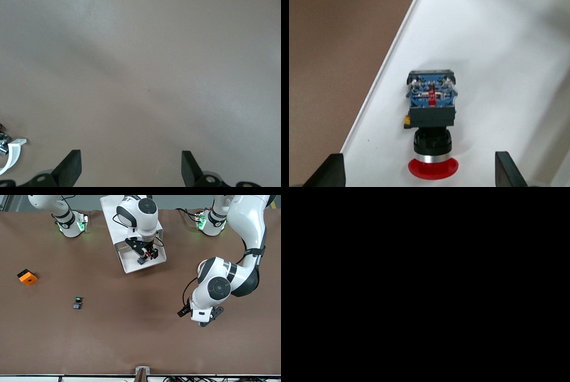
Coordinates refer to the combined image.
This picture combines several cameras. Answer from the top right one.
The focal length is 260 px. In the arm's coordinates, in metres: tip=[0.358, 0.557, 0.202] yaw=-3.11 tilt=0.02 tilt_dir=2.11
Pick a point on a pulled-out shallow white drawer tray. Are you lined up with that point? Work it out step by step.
Pulled-out shallow white drawer tray: pixel (502, 36)
Going straight down, the gripper lands at: (423, 125)
Error right in the image ~ 0.073 m
Error up in the image ~ 0.074 m
Image right, in the arm's axes = (cos(yaw), sin(yaw)) = (cos(-3.11), sin(-3.11)) = (-1.000, -0.032)
Image up, in the arm's axes = (-sin(yaw), cos(yaw)) = (0.032, -1.000)
Move = error right * image right + error up * image up = 0.073 * (-1.000, -0.032) + 0.074 * (0.032, -1.000) = (-0.071, -0.076) m
Target = tip + move = (0.358, 0.557) + (-0.071, -0.076) = (0.287, 0.481) m
Length of the move = sqrt((-0.071)**2 + (-0.076)**2) = 0.104 m
Lined up (within 0.02 m)? 0.104 >= 0.02, so no
